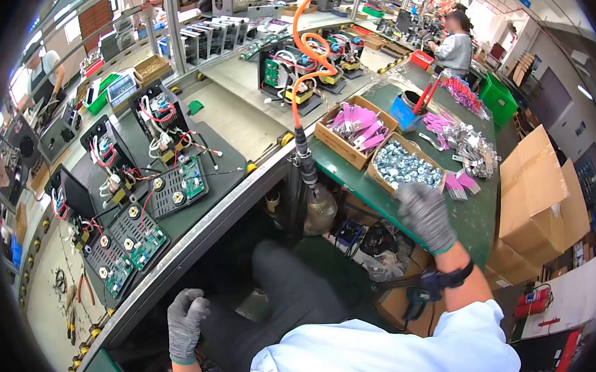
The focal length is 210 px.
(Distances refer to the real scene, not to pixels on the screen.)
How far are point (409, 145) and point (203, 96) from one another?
81.6 cm

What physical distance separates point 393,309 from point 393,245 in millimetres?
355

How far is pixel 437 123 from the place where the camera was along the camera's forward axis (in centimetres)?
67.4

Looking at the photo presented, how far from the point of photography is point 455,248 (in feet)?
0.940

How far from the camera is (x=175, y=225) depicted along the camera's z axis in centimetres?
42.5

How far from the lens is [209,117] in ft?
2.382

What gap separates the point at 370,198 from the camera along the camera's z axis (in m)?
0.516

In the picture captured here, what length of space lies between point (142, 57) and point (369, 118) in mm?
1581

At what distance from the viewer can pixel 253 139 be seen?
65.1 cm

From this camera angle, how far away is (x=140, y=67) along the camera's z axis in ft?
2.220

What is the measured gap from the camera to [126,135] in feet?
1.766

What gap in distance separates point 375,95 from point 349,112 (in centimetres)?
26.2

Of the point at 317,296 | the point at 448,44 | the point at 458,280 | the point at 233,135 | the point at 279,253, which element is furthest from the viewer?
the point at 448,44

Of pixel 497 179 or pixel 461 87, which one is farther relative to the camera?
pixel 461 87

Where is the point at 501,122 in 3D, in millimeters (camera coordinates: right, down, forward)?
(2276, -710, 1417)

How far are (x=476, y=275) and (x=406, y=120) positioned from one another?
507 millimetres

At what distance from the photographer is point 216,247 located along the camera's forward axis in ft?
3.701

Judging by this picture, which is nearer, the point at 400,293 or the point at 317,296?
the point at 317,296

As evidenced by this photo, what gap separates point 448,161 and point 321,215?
0.563 m

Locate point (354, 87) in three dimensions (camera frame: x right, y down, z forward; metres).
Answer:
(0.217, -0.386, 0.732)

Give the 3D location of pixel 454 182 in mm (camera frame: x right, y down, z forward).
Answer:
(503, -10, 535)

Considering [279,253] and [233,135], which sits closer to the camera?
[279,253]

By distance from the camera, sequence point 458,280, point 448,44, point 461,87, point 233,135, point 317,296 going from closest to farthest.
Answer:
point 458,280, point 317,296, point 233,135, point 461,87, point 448,44
